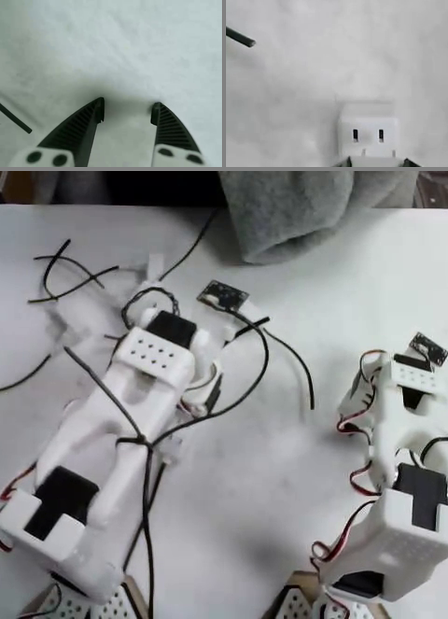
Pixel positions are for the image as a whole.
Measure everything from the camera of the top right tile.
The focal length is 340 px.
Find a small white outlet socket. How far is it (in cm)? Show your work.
Location: (367, 120)
Edge pixels: (335, 129), (397, 129)
Size in pixels = 397 - 335 = 62 px
True size ≈ 3.2 cm
Distance = focal length * true size / size in pixels = 340 * 3.2 / 62 = 17.5 cm
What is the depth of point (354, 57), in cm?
16.1
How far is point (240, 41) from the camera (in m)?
0.147
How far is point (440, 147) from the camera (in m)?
0.182
